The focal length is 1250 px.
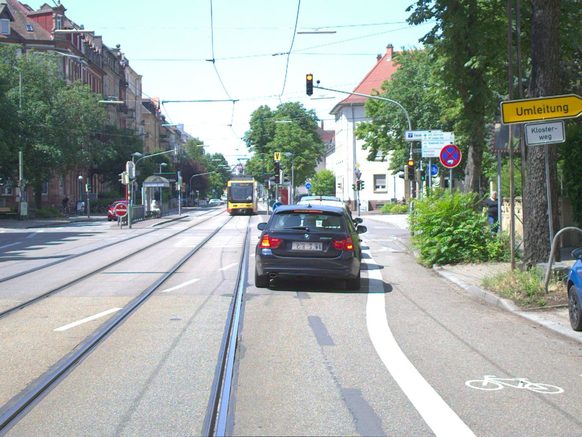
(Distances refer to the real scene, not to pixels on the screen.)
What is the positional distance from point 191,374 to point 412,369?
2.01m

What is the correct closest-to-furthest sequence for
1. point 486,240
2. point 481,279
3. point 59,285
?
point 59,285
point 481,279
point 486,240

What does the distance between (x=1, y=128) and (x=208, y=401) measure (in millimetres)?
63422

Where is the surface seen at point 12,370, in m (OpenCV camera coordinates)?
(-2.45, 1.33, 10.93)

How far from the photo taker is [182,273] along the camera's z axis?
2518 centimetres

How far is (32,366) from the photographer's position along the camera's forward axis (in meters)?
11.3

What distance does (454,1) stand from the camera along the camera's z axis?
2807 centimetres

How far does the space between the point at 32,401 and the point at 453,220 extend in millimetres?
21209

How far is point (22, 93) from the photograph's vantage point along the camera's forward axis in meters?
77.5

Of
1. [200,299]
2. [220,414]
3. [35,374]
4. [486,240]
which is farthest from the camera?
[486,240]

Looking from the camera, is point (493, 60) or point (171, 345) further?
point (493, 60)

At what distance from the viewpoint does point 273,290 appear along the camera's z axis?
66.1 feet

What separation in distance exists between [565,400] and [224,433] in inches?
120

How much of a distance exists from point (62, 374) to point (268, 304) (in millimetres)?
7192

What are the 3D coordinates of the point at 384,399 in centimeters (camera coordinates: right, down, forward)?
(70, 136, 943)

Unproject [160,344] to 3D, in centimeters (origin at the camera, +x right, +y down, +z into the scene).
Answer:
(-135, 130, 1290)

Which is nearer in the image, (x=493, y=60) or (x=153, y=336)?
(x=153, y=336)

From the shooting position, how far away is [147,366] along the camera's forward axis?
11290 mm

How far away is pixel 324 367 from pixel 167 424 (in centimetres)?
308

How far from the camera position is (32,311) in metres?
16.6

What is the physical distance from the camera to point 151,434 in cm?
808

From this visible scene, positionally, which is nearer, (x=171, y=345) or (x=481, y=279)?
(x=171, y=345)

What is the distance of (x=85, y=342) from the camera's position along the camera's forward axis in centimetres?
1321
